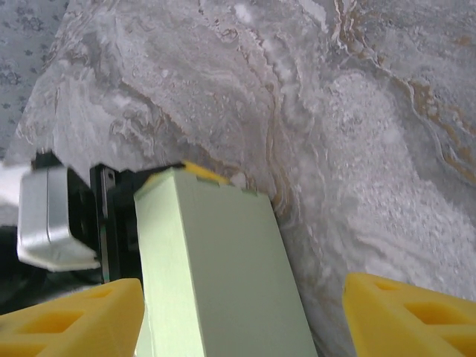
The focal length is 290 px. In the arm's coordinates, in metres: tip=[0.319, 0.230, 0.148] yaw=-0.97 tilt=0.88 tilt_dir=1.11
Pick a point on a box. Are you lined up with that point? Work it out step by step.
Box: pixel (211, 268)
Where the gripper would land if lowered vertically: (339, 275)
Offset right in the image ~ -0.046 m
Offset up in the image ~ 0.007 m
Image right, in the arm's axes = (cos(yaw), sin(yaw)) = (cos(-0.97), sin(-0.97)) = (0.565, -0.825)
Image up, in the arm's axes = (-sin(yaw), cos(yaw)) = (0.825, 0.565)
Move = offset right * image right + offset up * image up = -0.046 * (0.565, -0.825) + 0.007 * (0.825, 0.565) = (-0.020, 0.042) m
Goal = tip + move = (0.319, 0.230) + (-0.020, 0.042) = (0.299, 0.272) m
Distance to move = sqrt((-0.020)**2 + 0.042**2) = 0.047 m
Lined up (within 0.02 m)? 0.047 >= 0.02, so no
